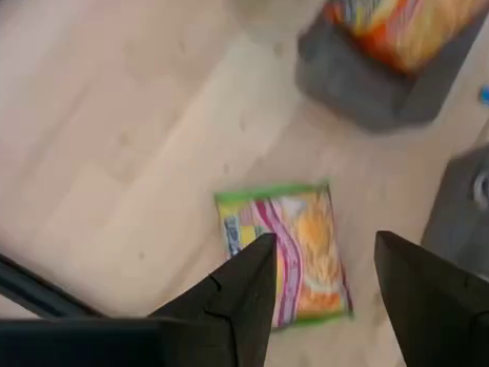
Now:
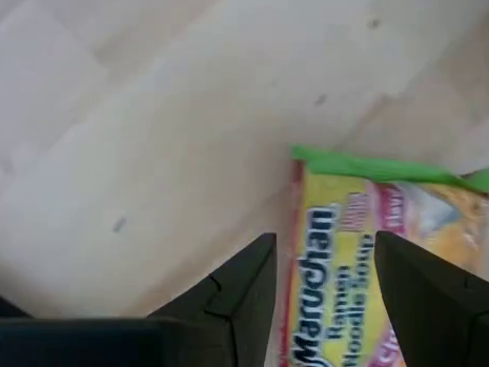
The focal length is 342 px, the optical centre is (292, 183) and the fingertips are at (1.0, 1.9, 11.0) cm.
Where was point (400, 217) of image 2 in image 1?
[274, 213]
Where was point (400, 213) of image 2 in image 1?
[274, 211]
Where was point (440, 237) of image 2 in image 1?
[301, 218]
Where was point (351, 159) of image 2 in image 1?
[242, 191]
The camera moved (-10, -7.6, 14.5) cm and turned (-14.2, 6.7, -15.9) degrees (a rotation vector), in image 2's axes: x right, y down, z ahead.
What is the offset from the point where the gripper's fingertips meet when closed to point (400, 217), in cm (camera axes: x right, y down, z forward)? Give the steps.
Same point in image 1: (274, 213)
Lens distortion: small
Corrected for the turn = (274, 213) rotated by (14.2, -6.7, 15.9) degrees = (238, 117)
Disparity in x = 238 - 400 = -162 px
Pixels from centre = 238 - 292 = -54 px
Depth = (focal length * move right - pixels from centre * move ahead) / disparity = (342 * (-10) - (-54) * 14.5) / (-162) = (-3420 - (-783)) / (-162) = -2637 / (-162) = 16.3 cm
Right of the camera = (x - centre x) * depth / focal length = (400 - 292) * 16.3 / 342 = 5.1 cm
Down from the camera = (y - centre y) * depth / focal length = (217 - 183) * 16.3 / 342 = 1.6 cm
Offset = (right, down, depth) - fingertips = (5.1, 1.6, 16.3) - (1.0, 1.9, 11.0) = (4.1, -0.3, 5.3) cm
Between the fingers? no
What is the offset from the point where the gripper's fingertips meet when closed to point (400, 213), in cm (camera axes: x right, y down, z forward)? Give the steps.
Same point in image 1: (274, 211)
Lens distortion: small
Corrected for the turn = (274, 211) rotated by (14.2, -6.7, 15.9) degrees = (238, 115)
Disparity in x = 238 - 400 = -162 px
Pixels from centre = 238 - 292 = -54 px
Depth = (focal length * move right - pixels from centre * move ahead) / disparity = (342 * (-10) - (-54) * 14.5) / (-162) = (-3420 - (-783)) / (-162) = -2637 / (-162) = 16.3 cm
Right of the camera = (x - centre x) * depth / focal length = (400 - 292) * 16.3 / 342 = 5.1 cm
Down from the camera = (y - centre y) * depth / focal length = (213 - 183) * 16.3 / 342 = 1.4 cm
Offset = (right, down, depth) - fingertips = (5.1, 1.4, 16.3) - (1.0, 1.9, 11.0) = (4.1, -0.5, 5.3) cm
Between the fingers? no
